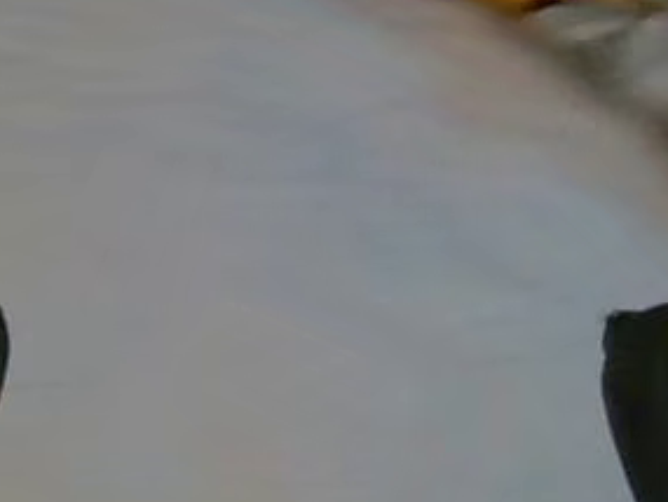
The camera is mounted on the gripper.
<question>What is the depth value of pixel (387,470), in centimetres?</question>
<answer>31.0 centimetres</answer>
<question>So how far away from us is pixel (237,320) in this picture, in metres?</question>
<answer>0.361 metres</answer>
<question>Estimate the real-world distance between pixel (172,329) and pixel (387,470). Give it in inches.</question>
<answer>3.9 inches</answer>
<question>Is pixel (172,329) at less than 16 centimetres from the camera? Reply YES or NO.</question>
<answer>NO</answer>
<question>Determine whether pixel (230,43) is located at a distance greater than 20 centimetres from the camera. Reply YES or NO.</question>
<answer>YES</answer>
